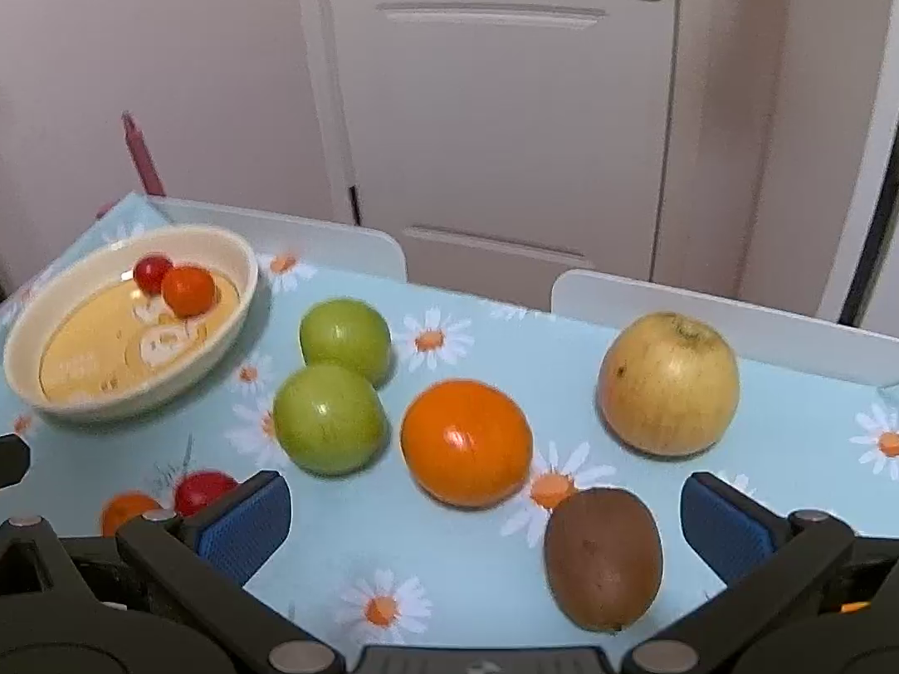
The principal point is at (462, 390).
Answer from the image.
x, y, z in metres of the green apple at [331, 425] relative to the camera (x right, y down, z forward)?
(-0.069, 0.044, 0.283)
